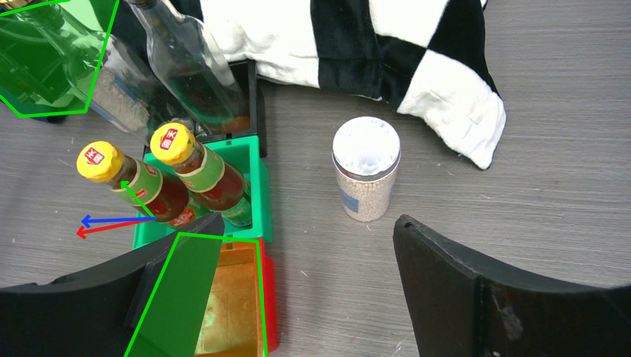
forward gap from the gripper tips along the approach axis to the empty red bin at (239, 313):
1.7 inches
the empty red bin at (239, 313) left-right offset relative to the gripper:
left: 3.2 inches
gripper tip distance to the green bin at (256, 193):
8.0 inches
